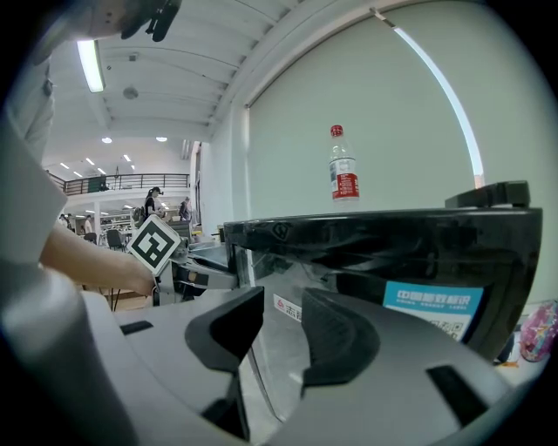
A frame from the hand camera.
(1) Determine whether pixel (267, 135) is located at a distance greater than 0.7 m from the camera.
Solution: Yes
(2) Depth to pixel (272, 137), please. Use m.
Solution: 1.112 m
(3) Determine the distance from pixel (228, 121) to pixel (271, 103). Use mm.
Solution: 672 mm
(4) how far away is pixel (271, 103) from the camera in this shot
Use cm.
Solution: 107.4 cm
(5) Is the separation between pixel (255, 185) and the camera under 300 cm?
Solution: Yes
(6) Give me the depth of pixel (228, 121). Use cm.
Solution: 139.3 cm
